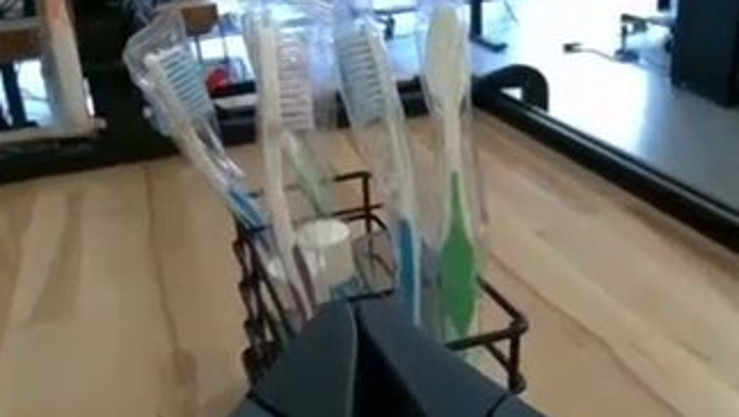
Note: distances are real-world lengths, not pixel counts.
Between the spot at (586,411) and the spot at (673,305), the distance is 11 cm.
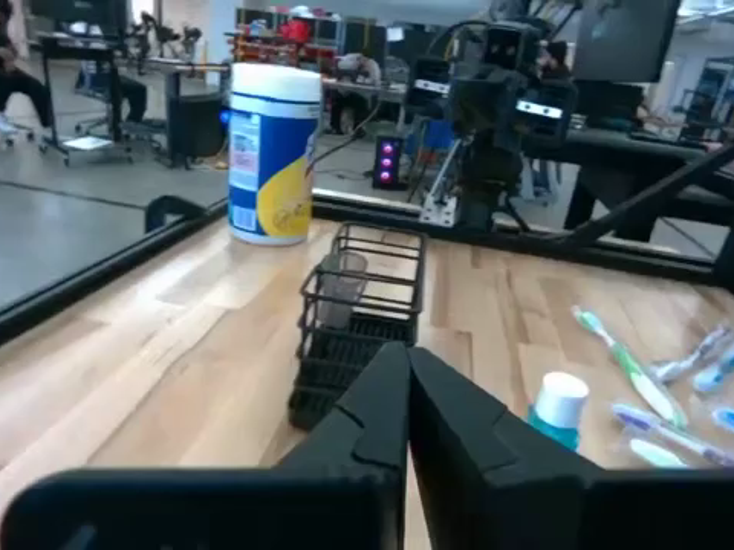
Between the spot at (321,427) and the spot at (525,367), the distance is 41 cm.
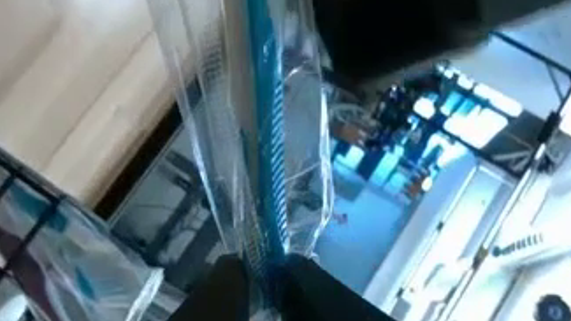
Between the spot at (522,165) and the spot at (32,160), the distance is 393 cm.
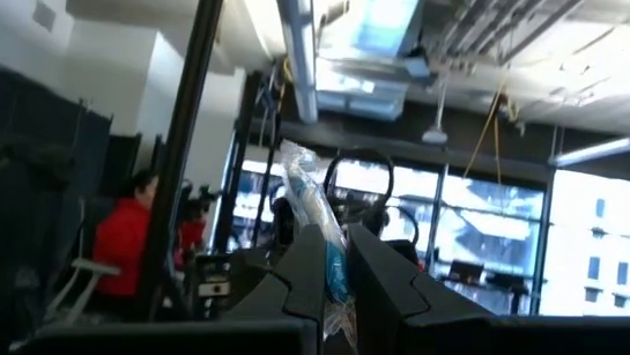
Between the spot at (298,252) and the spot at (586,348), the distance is 6 cm.
